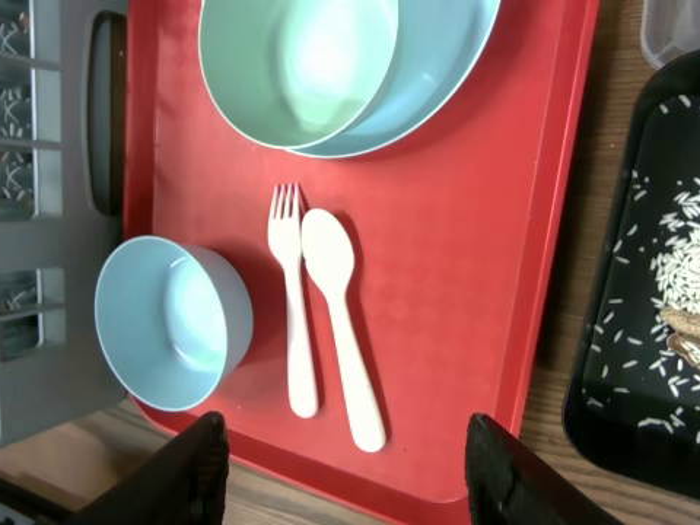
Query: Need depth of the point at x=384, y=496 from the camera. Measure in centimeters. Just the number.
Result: 30.7
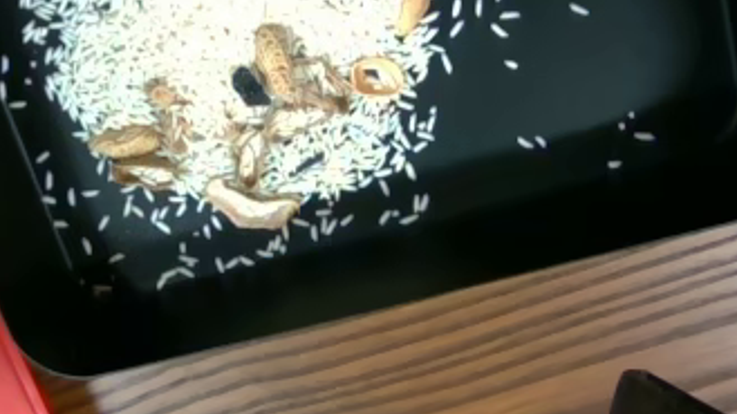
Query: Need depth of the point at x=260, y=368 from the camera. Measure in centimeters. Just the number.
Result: 29.2
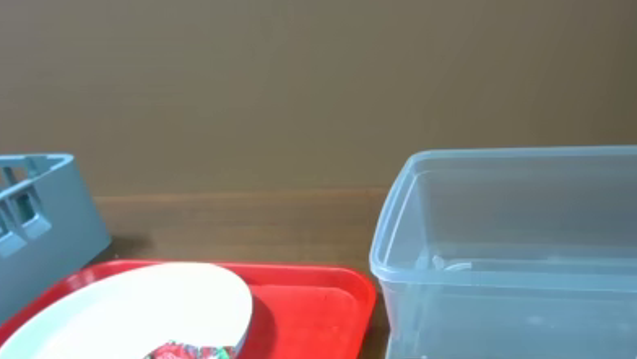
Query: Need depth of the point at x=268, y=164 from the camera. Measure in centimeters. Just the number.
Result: 66.9
